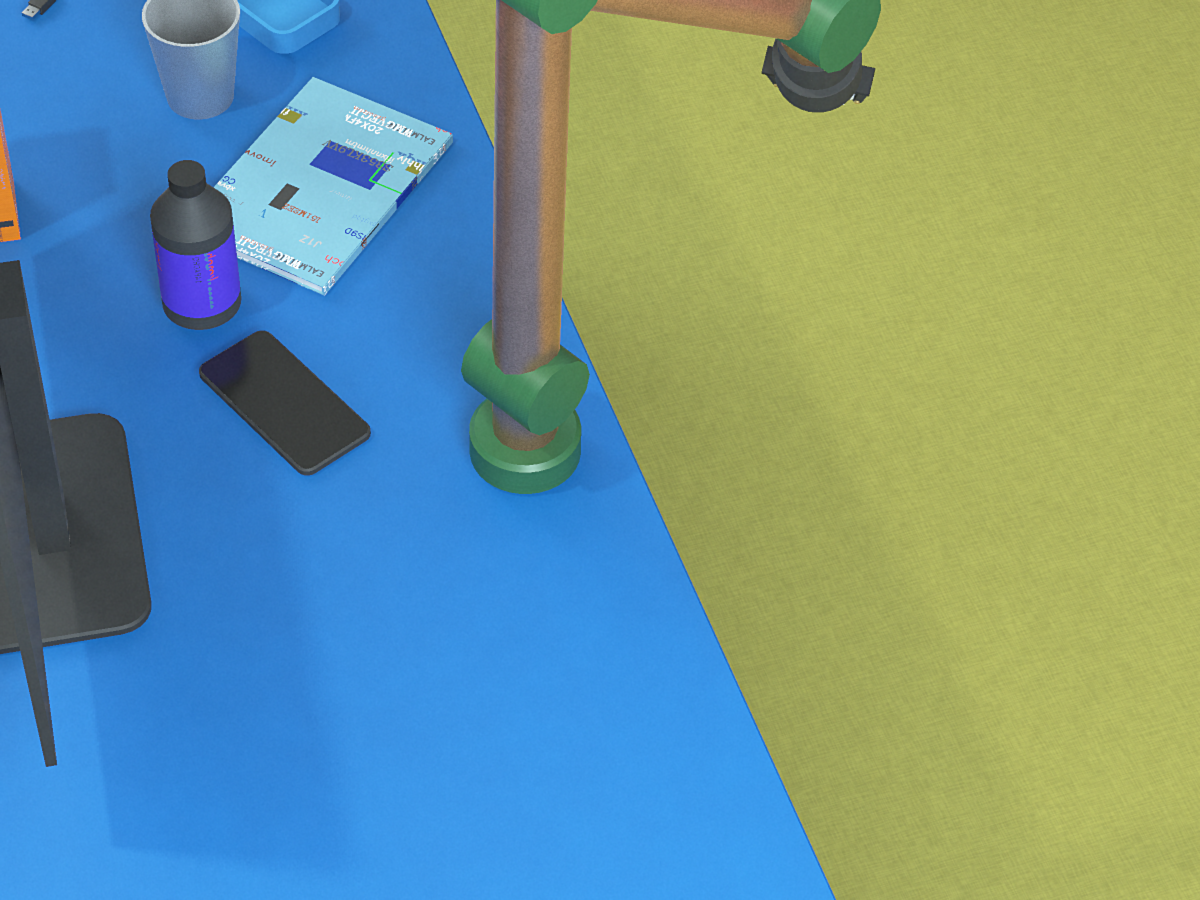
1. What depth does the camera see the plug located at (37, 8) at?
2.72 m.
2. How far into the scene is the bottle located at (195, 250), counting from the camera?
2.42 m.
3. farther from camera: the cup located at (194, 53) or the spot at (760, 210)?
The spot at (760, 210).
